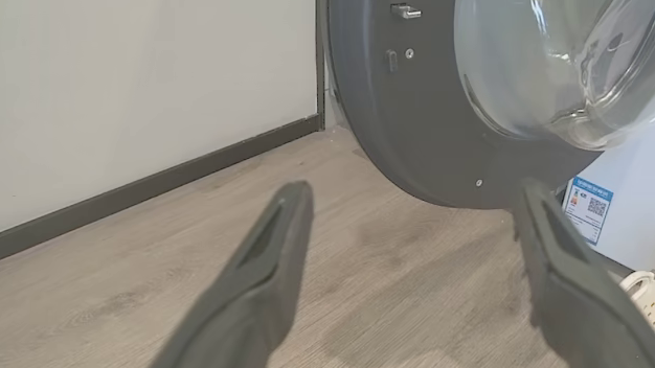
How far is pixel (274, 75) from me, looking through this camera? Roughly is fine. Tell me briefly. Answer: Pixel (274, 75) sits 43 in from the camera.
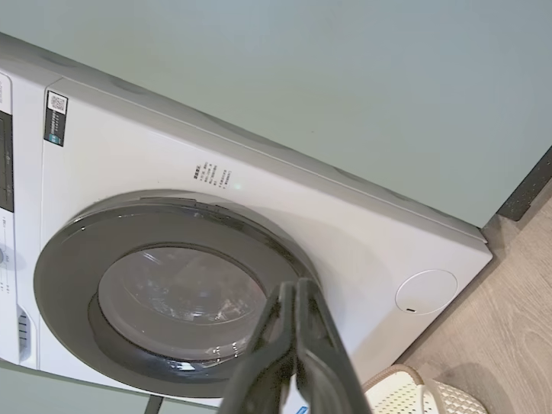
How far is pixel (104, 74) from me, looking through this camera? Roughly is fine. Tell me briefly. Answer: Pixel (104, 74) sits 19 in from the camera.
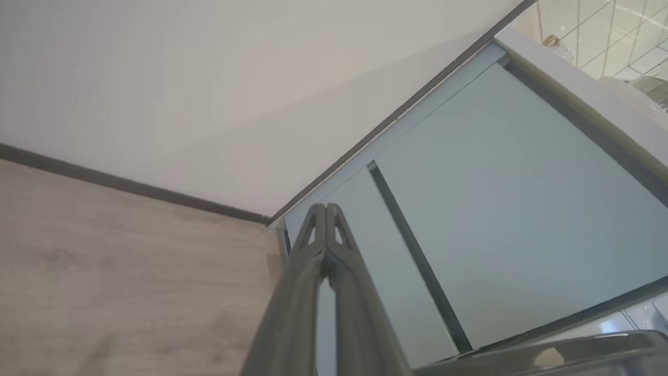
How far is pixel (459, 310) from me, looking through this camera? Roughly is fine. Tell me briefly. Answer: Pixel (459, 310) sits 19 in from the camera.
